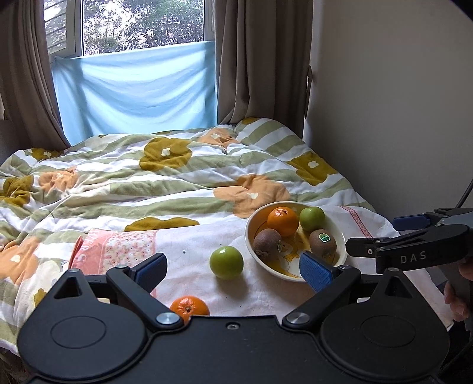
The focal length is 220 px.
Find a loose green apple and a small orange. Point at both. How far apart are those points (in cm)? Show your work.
Loose green apple: at (226, 263), depth: about 34.1 cm
Small orange: at (188, 307), depth: about 27.5 cm
Gap in the image plane: about 6.9 cm
Depth gap = 34.1 - 27.5 = 6.6 cm
Total distance = sqrt(gap in the image plane^2 + depth gap^2) = sqrt(6.9^2 + 6.6^2) = 9.5 cm
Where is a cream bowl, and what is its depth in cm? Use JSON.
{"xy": [249, 235], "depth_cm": 40.5}
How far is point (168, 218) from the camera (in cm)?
73.2
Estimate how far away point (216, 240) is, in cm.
43.0
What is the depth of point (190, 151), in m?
0.97
